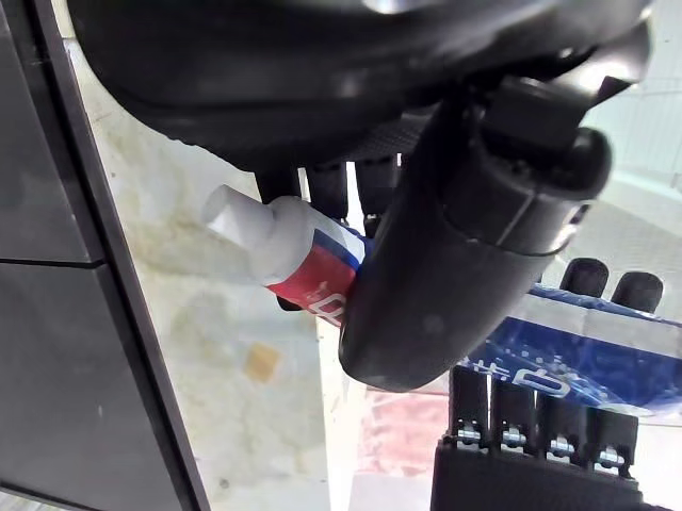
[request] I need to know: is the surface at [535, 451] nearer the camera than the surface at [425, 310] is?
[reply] no
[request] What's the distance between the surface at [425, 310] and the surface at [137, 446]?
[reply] It comes to 41 centimetres.
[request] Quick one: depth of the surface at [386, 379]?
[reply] 9 centimetres from the camera.
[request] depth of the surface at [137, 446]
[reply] About 34 centimetres.
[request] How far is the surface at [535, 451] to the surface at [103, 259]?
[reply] About 32 centimetres.
